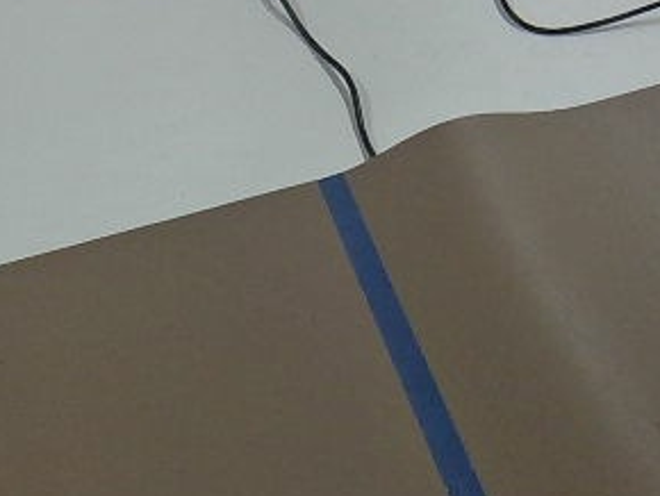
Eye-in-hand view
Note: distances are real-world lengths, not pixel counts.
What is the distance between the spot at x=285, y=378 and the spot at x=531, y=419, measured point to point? Around 0.079 m.
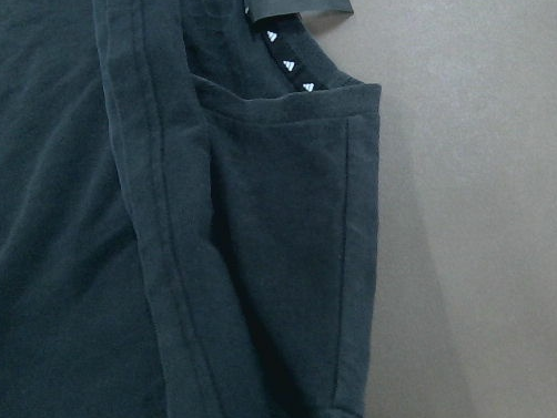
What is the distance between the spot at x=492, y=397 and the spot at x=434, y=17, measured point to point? Around 0.184 m.
